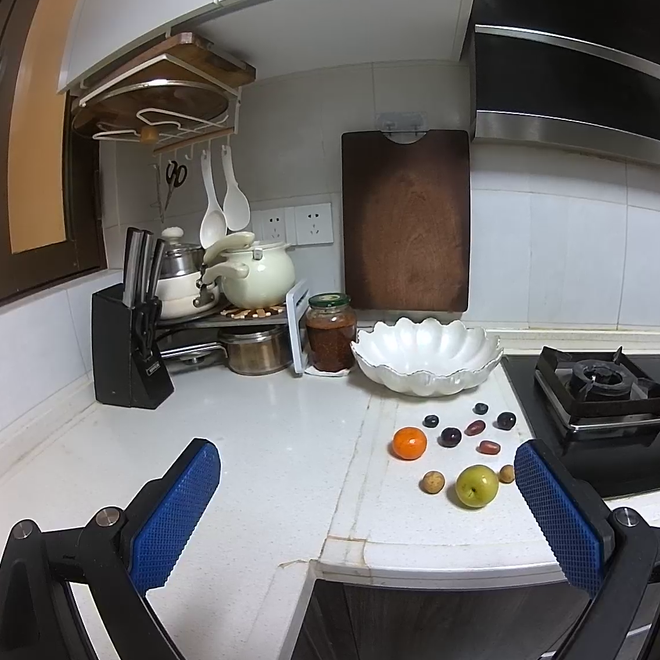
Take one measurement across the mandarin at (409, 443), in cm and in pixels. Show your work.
True span ~ 4.7 cm
Endpoints: (391, 443), (427, 443)
Span in the image = 427 - 391 = 36 px
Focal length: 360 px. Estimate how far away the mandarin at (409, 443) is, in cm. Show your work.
Depth = focal length * true span / span in the image = 360 * 4.7 / 36 = 47.0 cm
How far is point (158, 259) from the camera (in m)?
0.540
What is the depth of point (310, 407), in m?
0.589
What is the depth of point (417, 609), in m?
0.321
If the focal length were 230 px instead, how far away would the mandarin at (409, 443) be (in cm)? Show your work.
Depth = focal length * true span / span in the image = 230 * 4.7 / 36 = 30.0 cm
